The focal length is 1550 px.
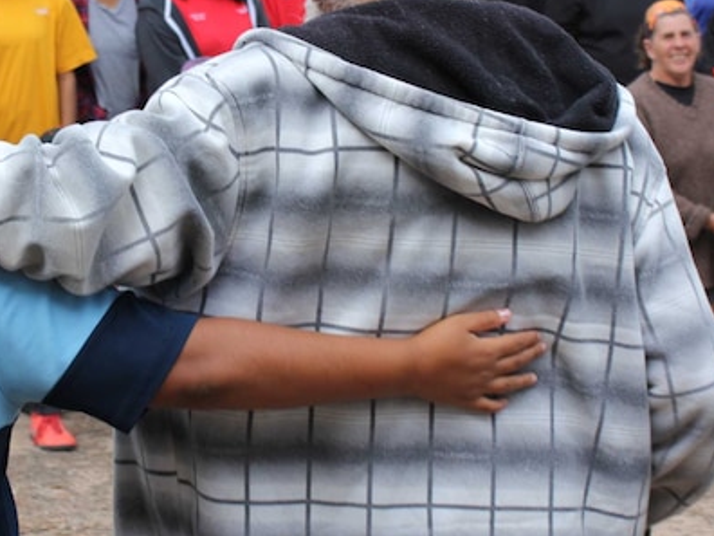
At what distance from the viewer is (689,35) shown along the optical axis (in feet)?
20.9

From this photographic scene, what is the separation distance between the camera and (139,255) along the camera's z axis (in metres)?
1.72

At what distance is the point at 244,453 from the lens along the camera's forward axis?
1.93 metres

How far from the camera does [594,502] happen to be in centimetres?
201

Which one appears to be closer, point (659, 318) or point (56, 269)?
point (56, 269)

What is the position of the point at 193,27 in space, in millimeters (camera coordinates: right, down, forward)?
(-615, -908, 5803)

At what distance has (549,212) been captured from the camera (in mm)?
1886

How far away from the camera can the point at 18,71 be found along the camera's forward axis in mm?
5823

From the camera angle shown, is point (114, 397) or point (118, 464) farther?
point (118, 464)

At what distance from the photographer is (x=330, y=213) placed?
73.1 inches

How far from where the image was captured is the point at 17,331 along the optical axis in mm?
1714

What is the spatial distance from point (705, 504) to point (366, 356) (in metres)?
3.56

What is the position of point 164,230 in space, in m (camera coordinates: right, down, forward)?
(-0.22, -0.04, 1.73)

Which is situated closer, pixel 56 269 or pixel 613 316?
pixel 56 269

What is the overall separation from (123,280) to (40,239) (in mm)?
127

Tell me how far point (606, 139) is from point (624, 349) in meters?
0.28

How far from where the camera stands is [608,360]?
199 cm

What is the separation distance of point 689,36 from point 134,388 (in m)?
4.99

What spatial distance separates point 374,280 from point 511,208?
0.19m

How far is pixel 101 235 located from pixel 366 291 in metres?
0.37

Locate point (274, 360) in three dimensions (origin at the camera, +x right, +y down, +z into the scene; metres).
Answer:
(-0.10, 0.11, 1.81)
